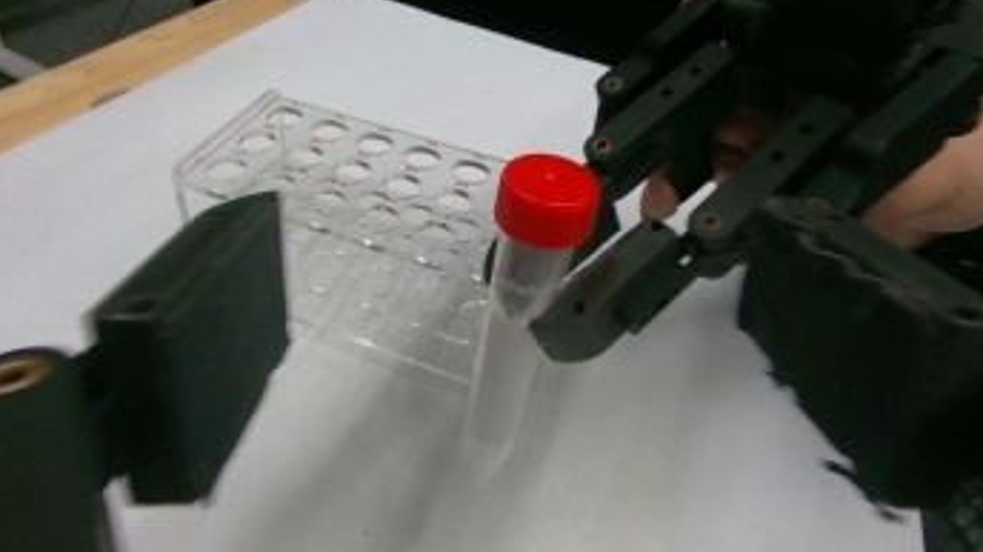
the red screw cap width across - 20 mm
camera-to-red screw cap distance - 124 mm
